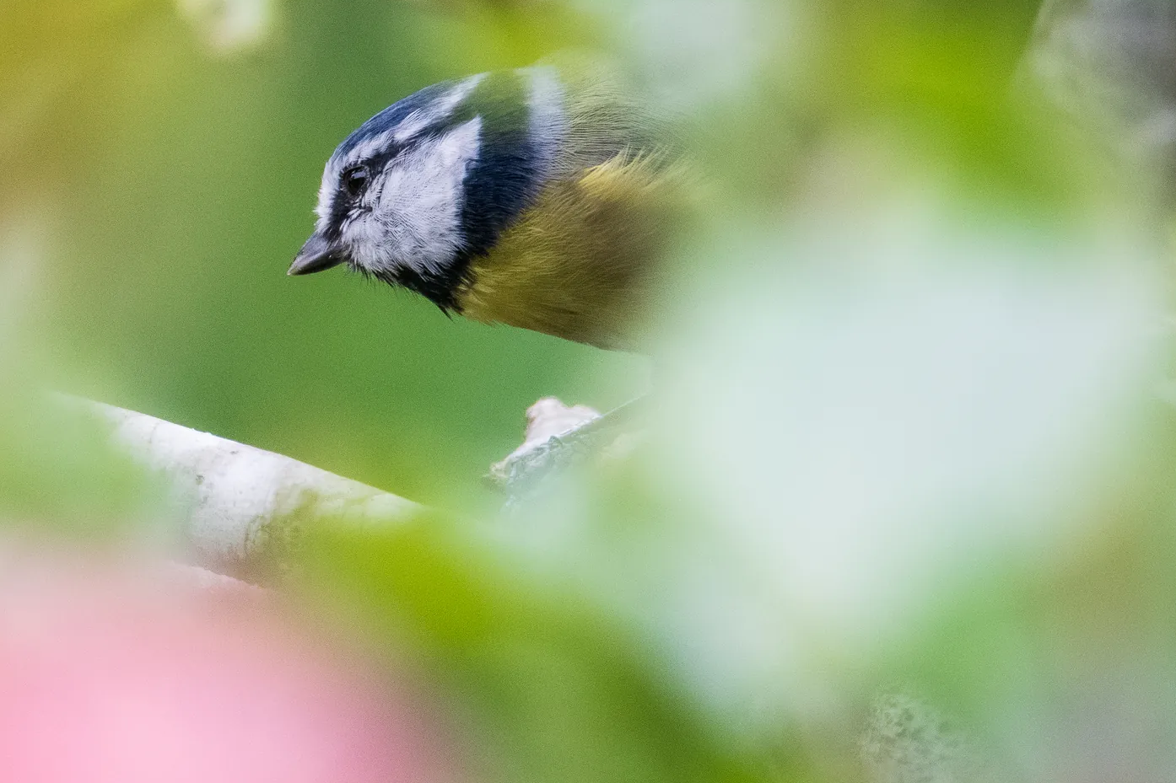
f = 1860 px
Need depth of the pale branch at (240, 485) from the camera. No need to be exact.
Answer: 216 millimeters
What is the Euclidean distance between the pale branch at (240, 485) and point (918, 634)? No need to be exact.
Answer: 98 millimeters
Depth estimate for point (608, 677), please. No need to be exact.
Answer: 150 millimeters
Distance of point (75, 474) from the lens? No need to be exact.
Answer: 175 millimeters
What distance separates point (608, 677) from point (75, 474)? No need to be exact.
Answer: 55 millimeters
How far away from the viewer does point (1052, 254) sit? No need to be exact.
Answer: 145 millimeters
